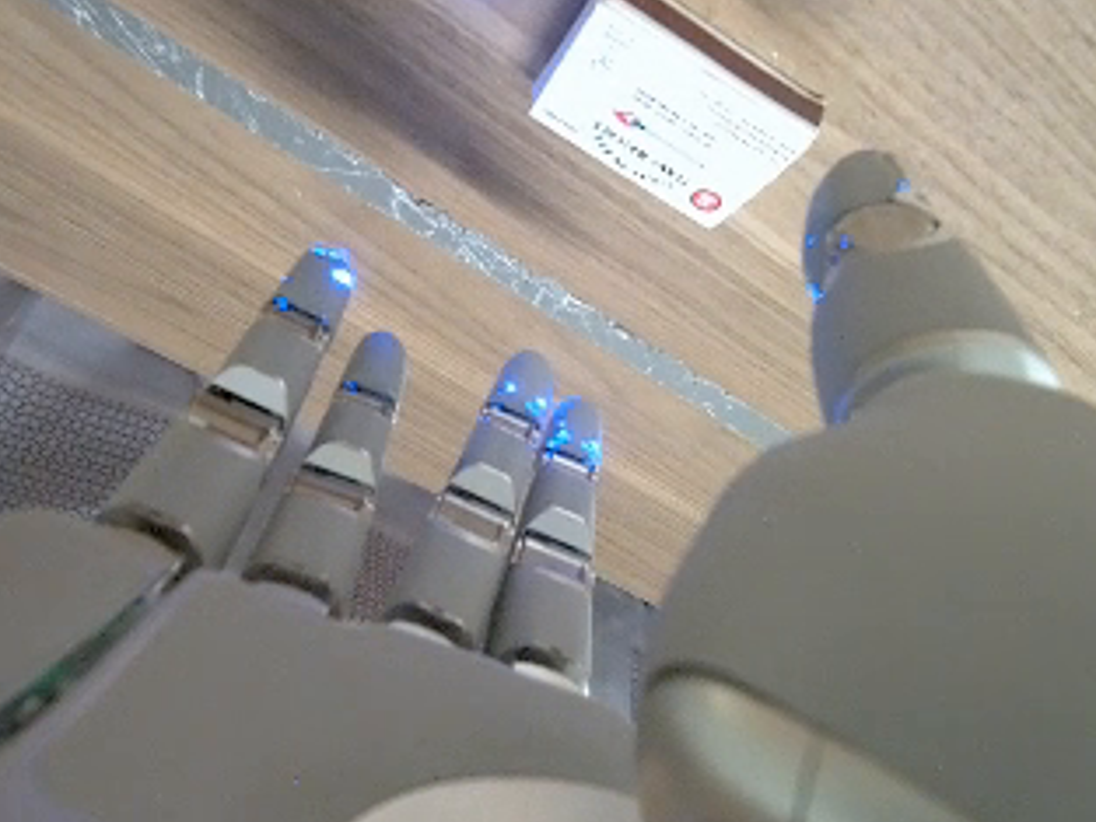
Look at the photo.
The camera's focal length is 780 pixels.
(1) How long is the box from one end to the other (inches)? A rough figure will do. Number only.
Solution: 2
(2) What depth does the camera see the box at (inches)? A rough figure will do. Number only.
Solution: 7
